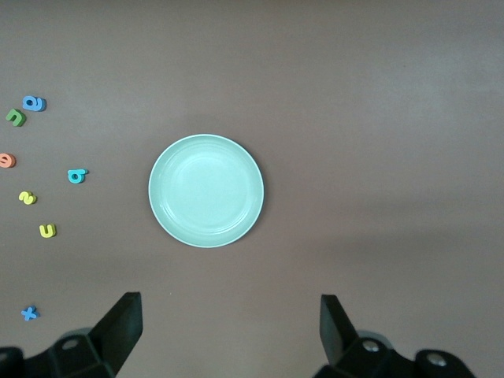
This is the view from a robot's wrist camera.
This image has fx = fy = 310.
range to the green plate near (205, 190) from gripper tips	15 in
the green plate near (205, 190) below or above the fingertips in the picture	above
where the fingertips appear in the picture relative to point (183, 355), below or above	above
